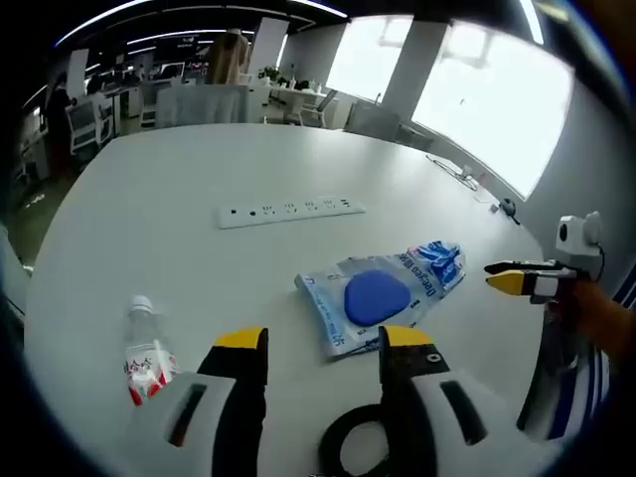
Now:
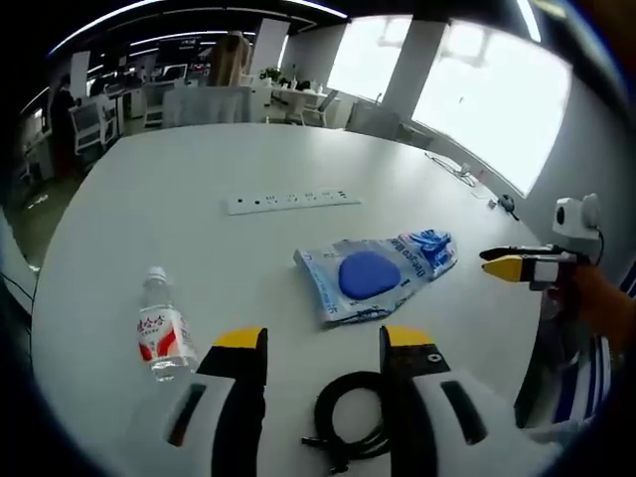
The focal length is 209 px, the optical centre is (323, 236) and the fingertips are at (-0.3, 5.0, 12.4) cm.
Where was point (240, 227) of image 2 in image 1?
[235, 242]
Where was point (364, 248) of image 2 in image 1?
[371, 267]
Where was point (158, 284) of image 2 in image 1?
[143, 316]
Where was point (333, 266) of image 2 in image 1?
[338, 289]
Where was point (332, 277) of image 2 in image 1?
[337, 302]
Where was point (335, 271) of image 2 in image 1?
[340, 295]
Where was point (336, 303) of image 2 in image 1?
[343, 333]
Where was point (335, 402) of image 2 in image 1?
[343, 440]
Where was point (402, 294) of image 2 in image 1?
[412, 317]
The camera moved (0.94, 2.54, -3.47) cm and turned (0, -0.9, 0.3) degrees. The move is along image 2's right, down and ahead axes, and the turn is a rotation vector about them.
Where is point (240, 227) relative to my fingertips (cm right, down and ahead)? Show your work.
Same point in image 1: (235, 242)
Lens distortion: too large to triangulate
Depth by eye ≈ 32.0 cm
Right of the camera ≈ -13.4 cm
Down from the camera ≈ -1.5 cm
Offset = (right, down, depth) - fingertips = (-13.4, -1.5, 32.0) - (-0.3, 5.0, 12.4) = (-13.1, -6.5, 19.6) cm
Would the fingertips close on that exact spot? no
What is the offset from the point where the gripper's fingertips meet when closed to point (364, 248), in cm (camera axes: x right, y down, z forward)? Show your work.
Same point in image 1: (371, 267)
Lens distortion: small
Corrected for the turn = (371, 267) rotated by (0, 0.9, -0.3) degrees = (375, 267)
Parallax in y = 267 - 248 = 19 px
Pixels from centre = 267 - 236 = 31 px
Depth = (focal length * move down - pixels from centre * move ahead) / parallax = (209 * 2.54 - 31 * (-3.47)) / 19 = (530.86 - (-107.57)) / 19 = 638.43 / 19 = 33.6 cm
Right of the camera ≈ 6.6 cm
Down from the camera ≈ 2.1 cm
Offset = (right, down, depth) - fingertips = (6.6, 2.1, 33.6) - (-0.3, 5.0, 12.4) = (6.9, -2.9, 21.2) cm
Would the fingertips close on that exact spot? no
